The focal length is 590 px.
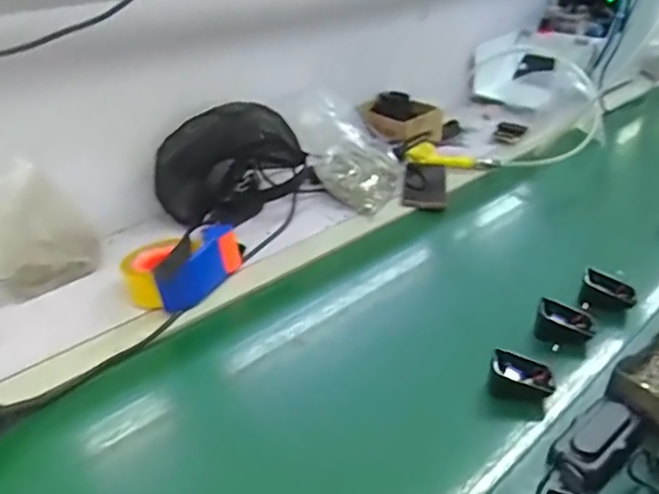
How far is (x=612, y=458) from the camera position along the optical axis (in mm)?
540

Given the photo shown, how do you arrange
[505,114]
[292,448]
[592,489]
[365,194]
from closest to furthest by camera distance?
[592,489] < [292,448] < [365,194] < [505,114]

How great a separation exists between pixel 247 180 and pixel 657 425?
0.74 metres

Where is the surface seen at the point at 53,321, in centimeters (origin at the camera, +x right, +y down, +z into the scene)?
(-36.3, 9.8, 76.8)

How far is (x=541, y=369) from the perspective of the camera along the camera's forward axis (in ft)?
2.12

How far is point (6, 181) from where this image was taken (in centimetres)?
75.1

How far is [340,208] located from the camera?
3.250 ft

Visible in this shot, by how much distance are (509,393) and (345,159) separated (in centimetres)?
53.3

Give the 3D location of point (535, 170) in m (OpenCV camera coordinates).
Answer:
(0.403, -0.151, 1.145)

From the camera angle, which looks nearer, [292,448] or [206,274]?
[206,274]

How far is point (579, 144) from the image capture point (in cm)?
129.2

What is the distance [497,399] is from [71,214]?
610 mm

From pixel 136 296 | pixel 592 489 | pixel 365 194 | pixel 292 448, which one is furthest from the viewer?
pixel 365 194

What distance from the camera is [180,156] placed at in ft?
3.00

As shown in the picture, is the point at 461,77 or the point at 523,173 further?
the point at 461,77

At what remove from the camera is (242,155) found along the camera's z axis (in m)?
1.03

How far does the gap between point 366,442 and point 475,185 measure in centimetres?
57.3

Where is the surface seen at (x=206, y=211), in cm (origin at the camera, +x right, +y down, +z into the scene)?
(-19.6, -5.6, 93.4)

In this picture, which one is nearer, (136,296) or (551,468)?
(551,468)

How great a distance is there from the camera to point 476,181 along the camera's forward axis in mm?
1161

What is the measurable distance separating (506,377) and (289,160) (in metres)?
0.53

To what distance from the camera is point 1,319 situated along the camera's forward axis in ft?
2.49

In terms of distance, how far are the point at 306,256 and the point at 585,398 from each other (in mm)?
547
